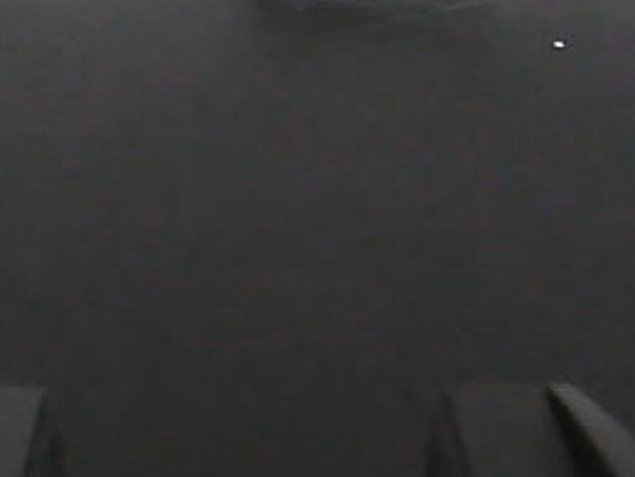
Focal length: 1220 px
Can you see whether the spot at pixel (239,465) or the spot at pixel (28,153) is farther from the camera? The spot at pixel (28,153).
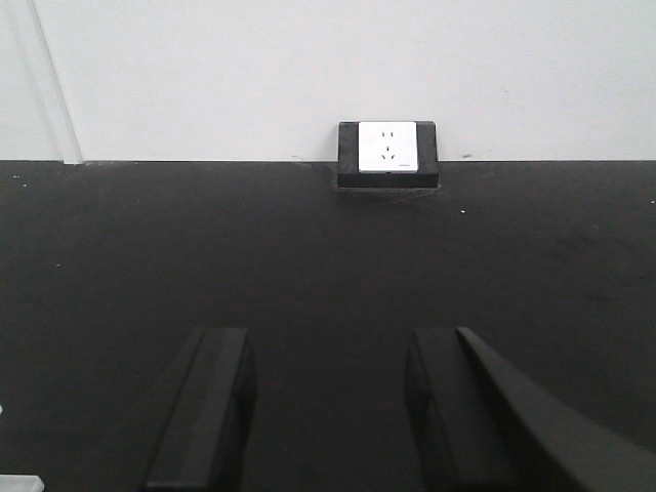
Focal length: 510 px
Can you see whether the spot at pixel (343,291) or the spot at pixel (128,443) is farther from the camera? The spot at pixel (343,291).
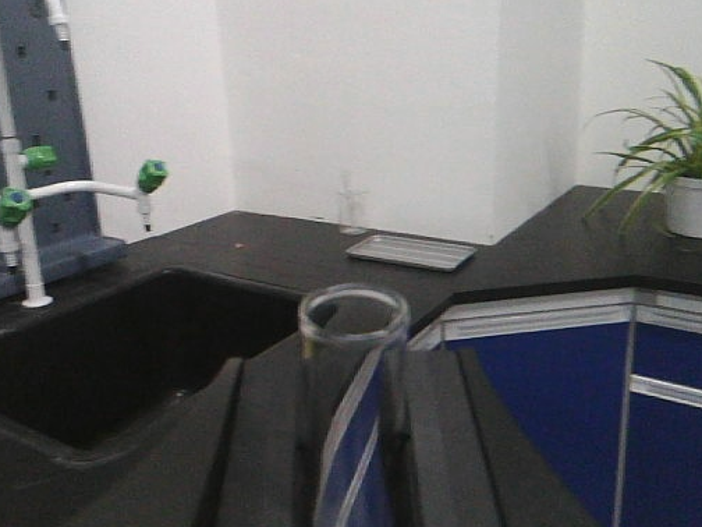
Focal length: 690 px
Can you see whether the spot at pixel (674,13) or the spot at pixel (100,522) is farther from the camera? The spot at pixel (674,13).
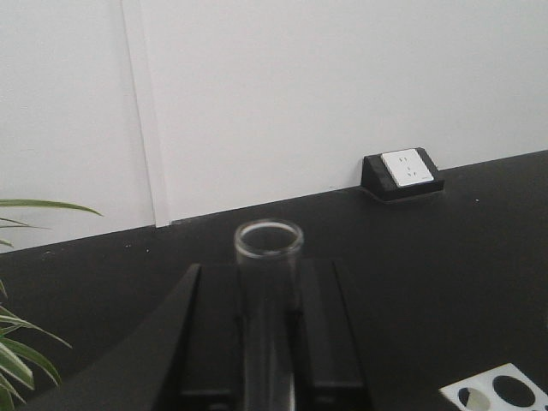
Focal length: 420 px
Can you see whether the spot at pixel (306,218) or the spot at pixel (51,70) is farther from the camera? The spot at pixel (306,218).
